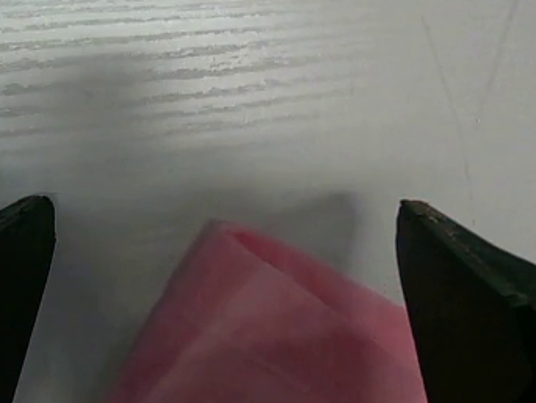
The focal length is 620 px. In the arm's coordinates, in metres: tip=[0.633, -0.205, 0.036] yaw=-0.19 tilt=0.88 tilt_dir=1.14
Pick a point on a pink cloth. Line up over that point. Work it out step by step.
Pink cloth: at (267, 395)
Spot straight below the gripper: (210, 206)
Error right in the image ~ 0.013 m
Error up in the image ~ -0.050 m
Image right, in the arm's axes = (cos(yaw), sin(yaw)) = (cos(-0.19), sin(-0.19)) = (0.982, -0.189)
Image up, in the arm's axes = (-sin(yaw), cos(yaw)) = (0.189, 0.982)
Move = error right * image right + error up * image up = 0.013 * (0.982, -0.189) + (-0.050) * (0.189, 0.982) = (0.003, -0.052) m
New position = tip + move = (0.633, -0.205) + (0.003, -0.052) = (0.636, -0.257) m
Length of the move = sqrt(0.003**2 + (-0.052)**2) = 0.052 m
Already lined up (within 0.02 m)? 0.052 >= 0.02, so no
